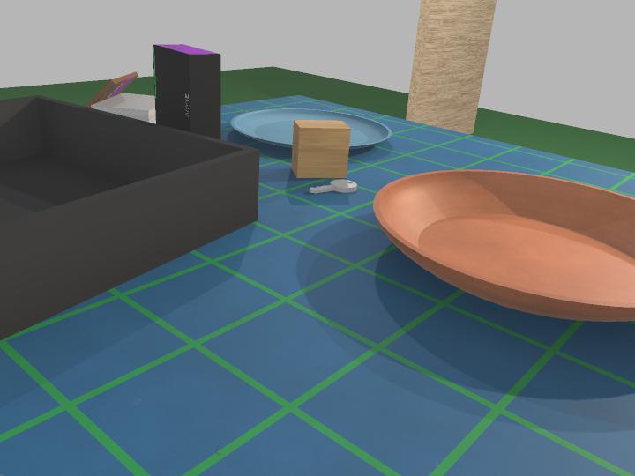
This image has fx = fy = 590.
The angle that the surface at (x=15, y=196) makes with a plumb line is 90°.
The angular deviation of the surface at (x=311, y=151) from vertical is 0°.
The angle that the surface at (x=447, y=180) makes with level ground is 54°.
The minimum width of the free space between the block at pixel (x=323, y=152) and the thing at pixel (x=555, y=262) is 8 cm.
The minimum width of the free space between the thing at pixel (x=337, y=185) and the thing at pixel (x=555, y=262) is 5 cm.
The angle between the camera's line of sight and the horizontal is 24°.
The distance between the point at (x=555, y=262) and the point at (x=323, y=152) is 20 cm.
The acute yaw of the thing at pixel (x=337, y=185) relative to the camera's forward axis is 56°.
